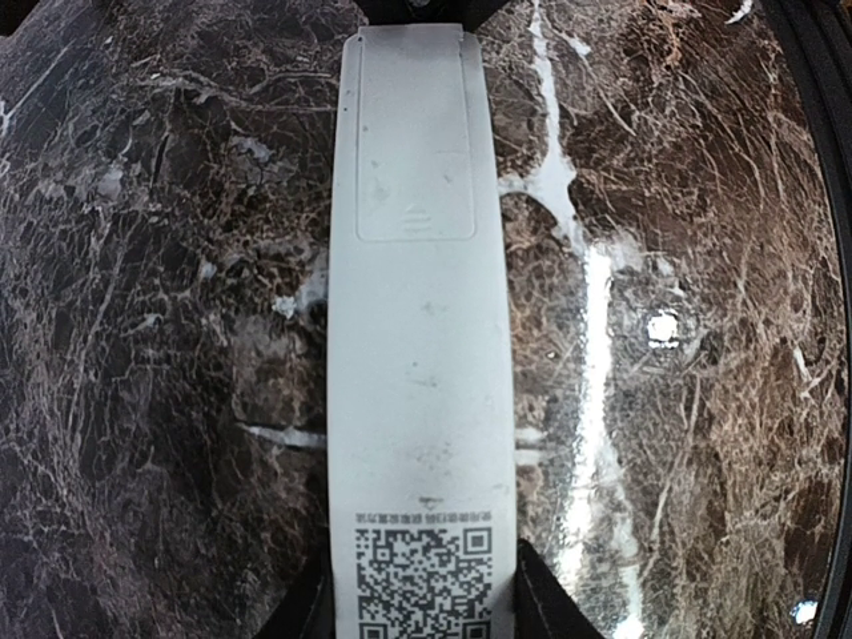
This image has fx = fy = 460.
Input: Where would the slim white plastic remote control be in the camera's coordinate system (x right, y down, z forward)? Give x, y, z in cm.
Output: (0.1, 1.9, 8.1)
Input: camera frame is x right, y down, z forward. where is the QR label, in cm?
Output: (0.2, 4.7, 7.5)
